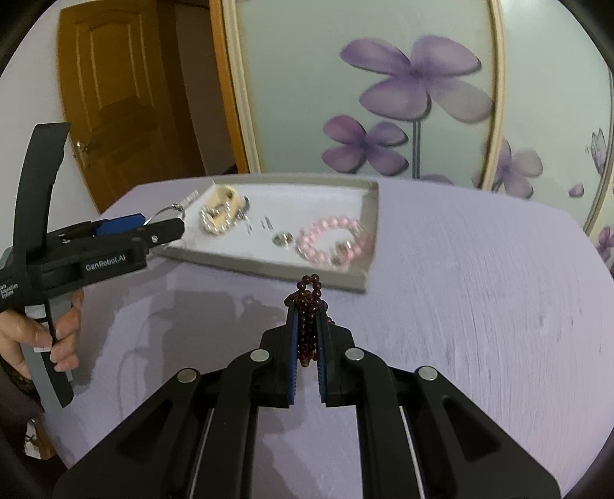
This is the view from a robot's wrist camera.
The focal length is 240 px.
Check the photo: how much farther is the surface at (184,151) than the surface at (202,189)? (Unit: centimetres) Round it.
=> 120 centimetres
Which is closest to the camera between the surface at (164,81) and the surface at (264,274)?
=> the surface at (264,274)
Taking depth into account, what's the distance between the surface at (264,274) and the surface at (106,300)? (Unit: centimetres) Round it.
=> 23 centimetres
Depth to the surface at (220,98), please. (Unit: centimetres) Round it.
=> 201 centimetres
Tell me how far into the scene the surface at (106,300) sits, measured from the camera. (Unit: centimetres) Round it.
=> 23 centimetres
Guess how far the surface at (481,257) is from the lens. (Unit: centimetres) Round it.
=> 23 centimetres
